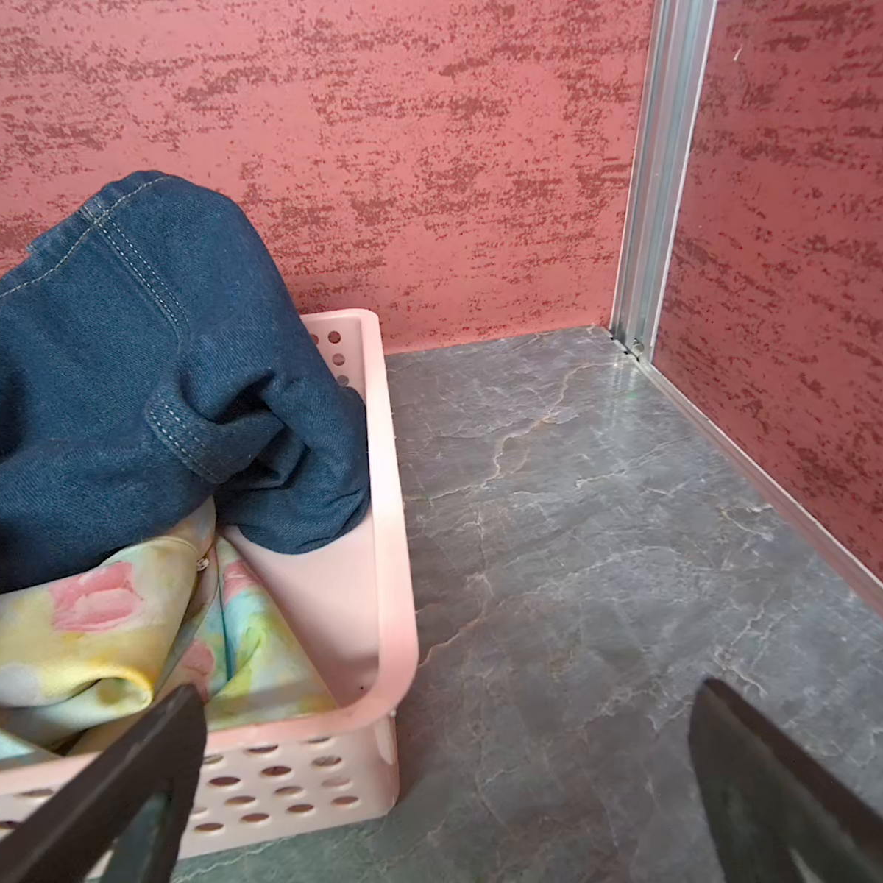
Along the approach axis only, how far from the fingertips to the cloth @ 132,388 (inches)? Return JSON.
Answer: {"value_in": 7.4}
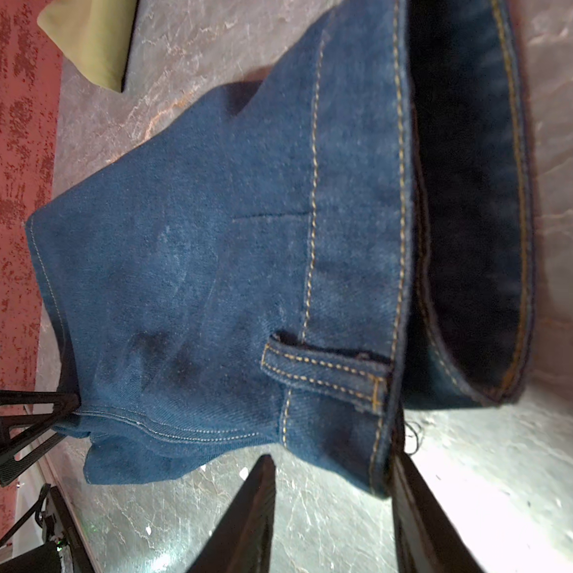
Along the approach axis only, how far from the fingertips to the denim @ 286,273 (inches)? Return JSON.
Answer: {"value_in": 2.4}
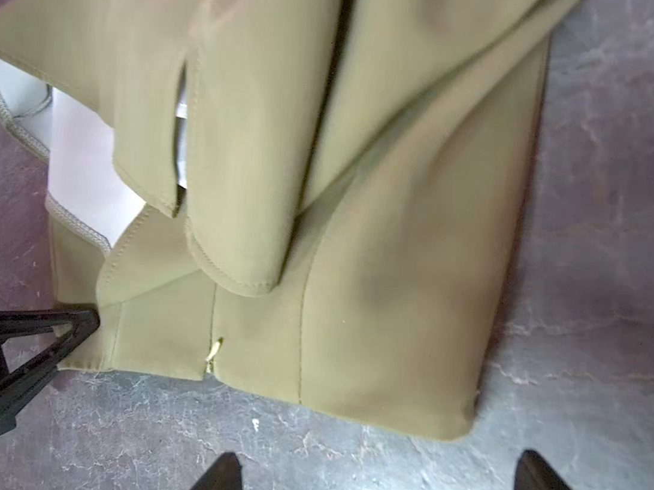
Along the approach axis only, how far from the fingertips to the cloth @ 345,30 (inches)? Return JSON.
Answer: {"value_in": 3.8}
